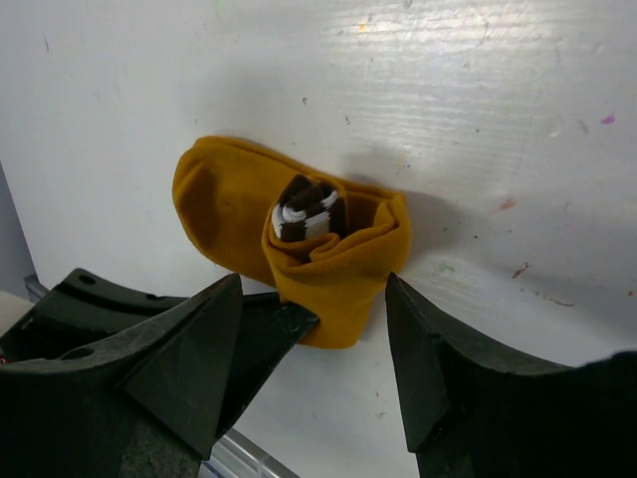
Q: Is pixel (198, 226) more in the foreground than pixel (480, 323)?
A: no
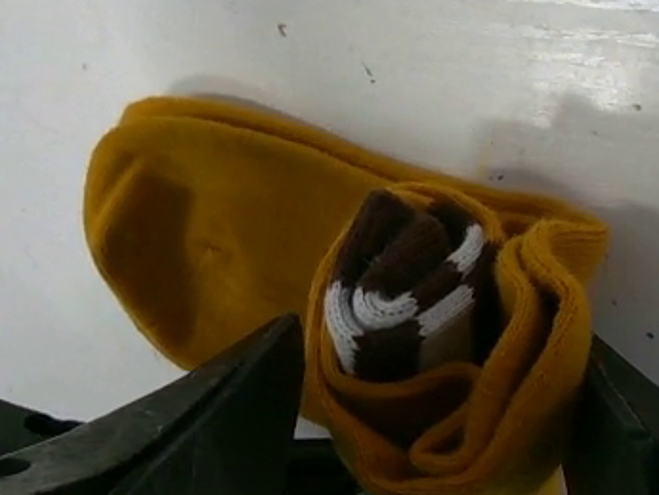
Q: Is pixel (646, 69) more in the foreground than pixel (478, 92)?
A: yes
